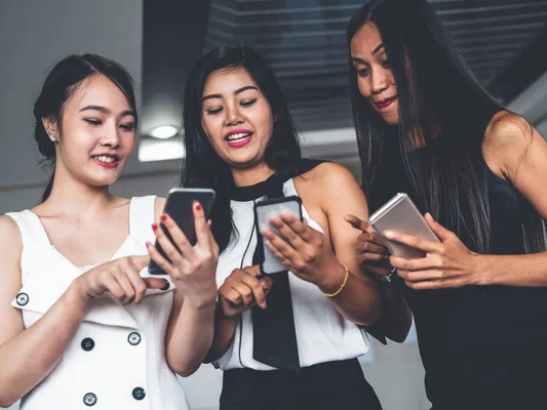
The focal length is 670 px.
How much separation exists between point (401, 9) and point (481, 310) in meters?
0.78

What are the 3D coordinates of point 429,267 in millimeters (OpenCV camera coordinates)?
(300, 119, 1282)

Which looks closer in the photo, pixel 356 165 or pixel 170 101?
pixel 170 101

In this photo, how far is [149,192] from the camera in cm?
513

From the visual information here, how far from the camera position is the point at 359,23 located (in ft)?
5.74

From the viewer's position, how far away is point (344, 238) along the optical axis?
1.53 m

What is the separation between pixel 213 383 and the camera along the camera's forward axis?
16.7ft

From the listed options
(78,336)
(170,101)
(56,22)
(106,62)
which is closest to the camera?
(78,336)

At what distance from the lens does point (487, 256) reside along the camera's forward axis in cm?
133

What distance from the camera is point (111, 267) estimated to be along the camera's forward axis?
3.97 ft

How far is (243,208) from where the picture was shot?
1655 mm

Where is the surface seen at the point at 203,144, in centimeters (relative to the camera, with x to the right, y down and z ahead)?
(-18, -16, 174)

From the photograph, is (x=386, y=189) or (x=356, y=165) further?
(x=356, y=165)

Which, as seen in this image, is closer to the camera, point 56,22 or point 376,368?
point 56,22

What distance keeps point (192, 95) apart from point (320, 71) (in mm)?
2106

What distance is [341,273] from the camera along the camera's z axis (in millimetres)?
1361

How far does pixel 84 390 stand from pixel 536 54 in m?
3.26

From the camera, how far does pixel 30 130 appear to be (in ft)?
13.2

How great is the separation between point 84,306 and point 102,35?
2.28 m

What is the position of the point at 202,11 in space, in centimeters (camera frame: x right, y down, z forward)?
(-31, -84, 288)

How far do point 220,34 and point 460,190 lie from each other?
204cm

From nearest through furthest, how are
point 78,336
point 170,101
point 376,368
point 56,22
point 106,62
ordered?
1. point 78,336
2. point 106,62
3. point 56,22
4. point 170,101
5. point 376,368

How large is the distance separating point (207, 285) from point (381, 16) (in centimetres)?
88
